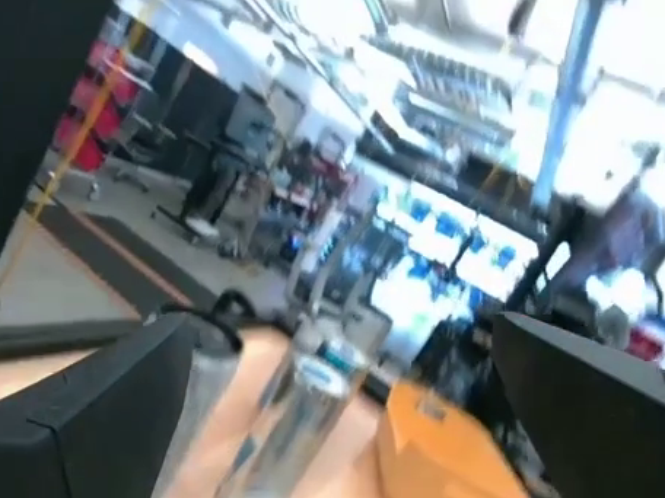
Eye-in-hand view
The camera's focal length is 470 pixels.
How far does the camera sit from the point at (111,182) in cm? Number only.
427
Between the point at (563,174) and the point at (372,235), what's the distance in cm? Number only.
154
Ranking the point at (231,45) and the point at (372,235) by distance from the camera, which comes out farther?
point at (231,45)
Looking at this photo, what's the depth of the point at (591,395) in cm? Number only.
8
How far away does the point at (563,174) sit from the point where this was shot in cm? Number only.
364
Find the distance between the point at (247,223) and the camera. Use cm. Number only.
383
How far into the scene is the point at (483,35), counting from the camera in cm? Number only.
350
If you measured straight from the point at (231,45) to the point at (591,395) with a ruler, what would you get in cm? Number only.
434
